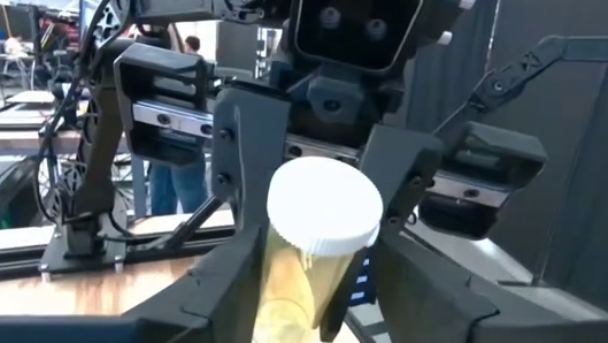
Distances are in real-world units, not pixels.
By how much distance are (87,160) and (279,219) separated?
539mm

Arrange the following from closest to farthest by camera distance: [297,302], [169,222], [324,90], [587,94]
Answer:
[297,302] → [324,90] → [169,222] → [587,94]

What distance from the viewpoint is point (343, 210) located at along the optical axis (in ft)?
0.310

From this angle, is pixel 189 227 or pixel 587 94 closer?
pixel 189 227

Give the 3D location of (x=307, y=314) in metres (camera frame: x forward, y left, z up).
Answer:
(0.110, -0.001, -0.043)

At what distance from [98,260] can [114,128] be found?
228 mm

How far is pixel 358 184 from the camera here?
0.103 m

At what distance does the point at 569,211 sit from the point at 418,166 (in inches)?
95.88

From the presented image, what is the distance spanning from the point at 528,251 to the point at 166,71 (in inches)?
104.96

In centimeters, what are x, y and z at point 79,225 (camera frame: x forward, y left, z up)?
(58.1, 36.3, -8.6)

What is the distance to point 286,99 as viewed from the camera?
0.568 ft

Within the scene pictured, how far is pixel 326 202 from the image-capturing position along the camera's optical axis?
0.096m

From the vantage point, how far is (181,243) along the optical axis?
0.655 m

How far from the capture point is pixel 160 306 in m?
0.060

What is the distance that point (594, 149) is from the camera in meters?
2.007

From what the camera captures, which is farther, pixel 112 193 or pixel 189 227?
pixel 189 227

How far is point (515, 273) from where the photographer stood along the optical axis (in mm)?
2334

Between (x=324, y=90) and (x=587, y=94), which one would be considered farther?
(x=587, y=94)

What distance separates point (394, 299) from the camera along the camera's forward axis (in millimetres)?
89

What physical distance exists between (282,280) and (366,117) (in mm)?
96

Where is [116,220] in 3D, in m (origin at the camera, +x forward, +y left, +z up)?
(0.637, 0.330, -0.086)

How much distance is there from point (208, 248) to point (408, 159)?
569 mm

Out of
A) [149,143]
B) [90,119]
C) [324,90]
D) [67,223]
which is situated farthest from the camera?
[67,223]
